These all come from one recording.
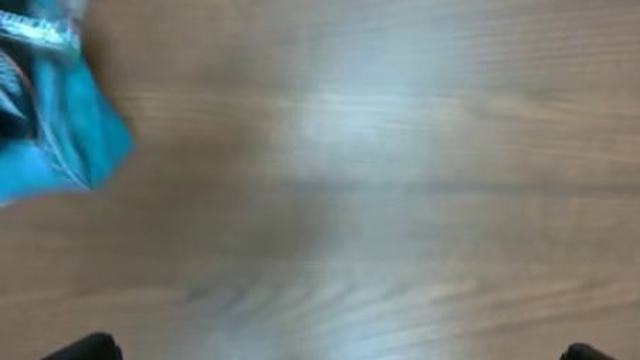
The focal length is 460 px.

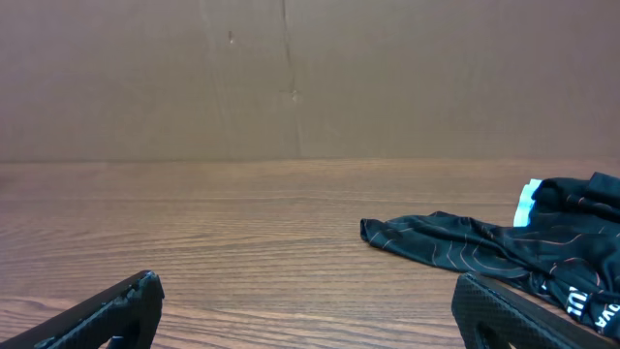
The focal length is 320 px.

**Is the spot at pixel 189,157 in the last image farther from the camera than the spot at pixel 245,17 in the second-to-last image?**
Yes.

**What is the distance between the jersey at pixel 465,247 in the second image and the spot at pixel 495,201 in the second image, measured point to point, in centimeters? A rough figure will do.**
14

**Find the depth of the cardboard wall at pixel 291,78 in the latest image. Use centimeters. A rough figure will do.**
57

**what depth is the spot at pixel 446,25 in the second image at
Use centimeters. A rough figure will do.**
50

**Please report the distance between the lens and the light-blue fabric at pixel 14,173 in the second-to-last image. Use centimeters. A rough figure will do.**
30

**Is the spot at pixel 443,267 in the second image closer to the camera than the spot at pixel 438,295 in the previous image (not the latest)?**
Yes.

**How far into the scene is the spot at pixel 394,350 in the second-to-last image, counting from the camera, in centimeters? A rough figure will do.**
40

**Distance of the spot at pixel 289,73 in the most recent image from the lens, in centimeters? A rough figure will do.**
57

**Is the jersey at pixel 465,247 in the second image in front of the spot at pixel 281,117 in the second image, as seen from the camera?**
Yes.

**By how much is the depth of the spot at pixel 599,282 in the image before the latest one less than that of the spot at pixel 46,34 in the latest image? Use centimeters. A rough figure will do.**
18

